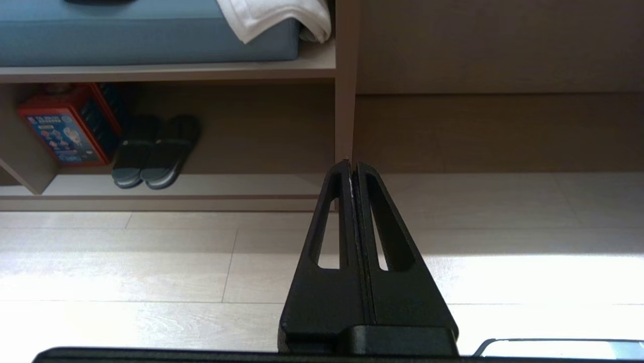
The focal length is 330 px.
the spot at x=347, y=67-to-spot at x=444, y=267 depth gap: 21cm
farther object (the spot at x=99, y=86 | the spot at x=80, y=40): The spot at x=99, y=86
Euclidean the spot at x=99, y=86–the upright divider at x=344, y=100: 72cm
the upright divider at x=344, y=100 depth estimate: 63cm
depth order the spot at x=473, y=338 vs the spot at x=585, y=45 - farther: The spot at x=585, y=45
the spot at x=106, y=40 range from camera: 57cm
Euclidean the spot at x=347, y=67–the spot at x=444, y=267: 52cm
